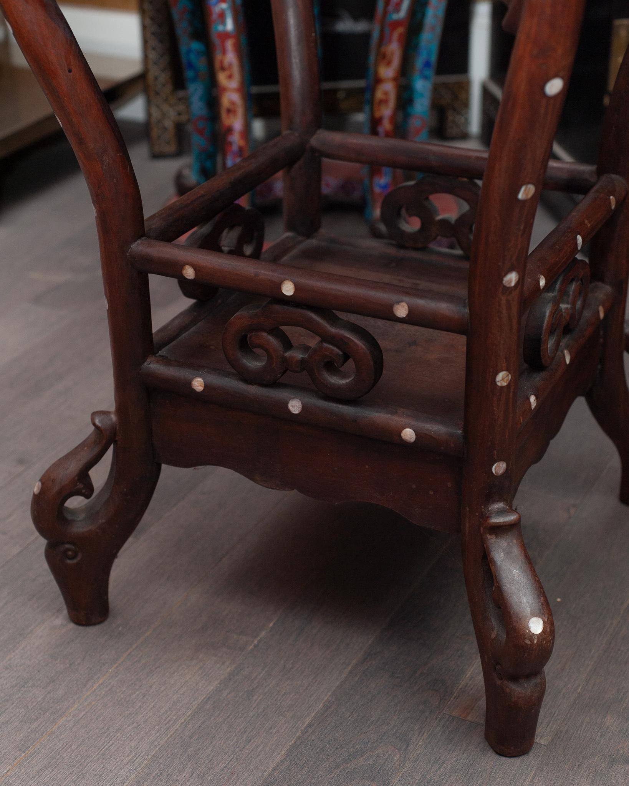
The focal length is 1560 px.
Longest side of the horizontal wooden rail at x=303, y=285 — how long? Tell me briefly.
around 24.9 cm
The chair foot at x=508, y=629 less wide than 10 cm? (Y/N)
Y
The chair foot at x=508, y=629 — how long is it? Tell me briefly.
18.2 cm end to end.
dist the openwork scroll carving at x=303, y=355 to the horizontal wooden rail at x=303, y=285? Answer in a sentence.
The distance is about 6.0 cm.
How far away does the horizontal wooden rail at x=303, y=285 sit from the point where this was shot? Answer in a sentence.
It's about 112.8 cm away.
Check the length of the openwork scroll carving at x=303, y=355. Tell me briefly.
Roughly 12.0 cm at its longest.
